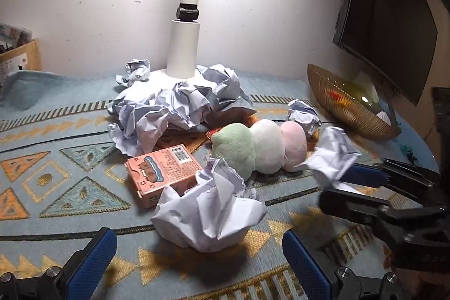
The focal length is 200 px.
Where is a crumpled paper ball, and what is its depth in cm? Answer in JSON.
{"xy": [209, 211], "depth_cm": 10.1}
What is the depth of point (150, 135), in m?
0.17
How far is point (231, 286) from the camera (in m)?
0.12
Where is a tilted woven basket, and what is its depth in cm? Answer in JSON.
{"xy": [345, 108], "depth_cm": 27.1}
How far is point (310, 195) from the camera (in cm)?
18.0
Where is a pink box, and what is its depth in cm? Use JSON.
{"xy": [161, 173], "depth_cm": 15.5}
